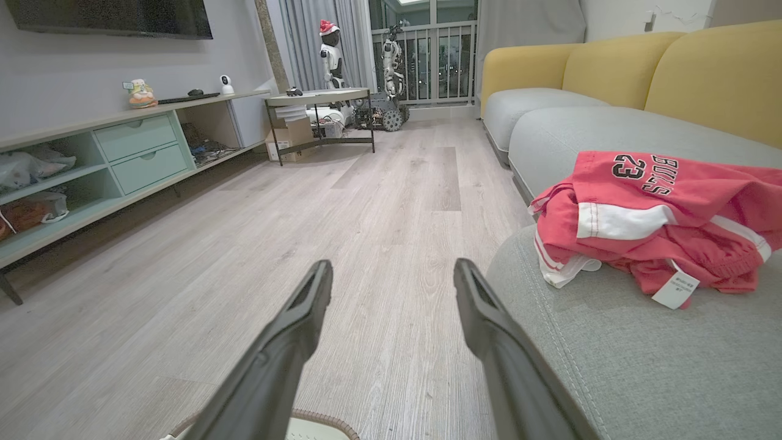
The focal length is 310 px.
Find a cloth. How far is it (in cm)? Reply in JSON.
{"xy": [647, 209], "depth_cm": 30.5}
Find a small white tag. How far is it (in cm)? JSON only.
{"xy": [674, 292], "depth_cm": 29.3}
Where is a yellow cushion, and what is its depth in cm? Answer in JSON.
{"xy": [609, 71], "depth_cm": 175.8}
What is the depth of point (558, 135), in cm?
108.6
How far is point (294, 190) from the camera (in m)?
1.839
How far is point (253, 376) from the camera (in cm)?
7.2
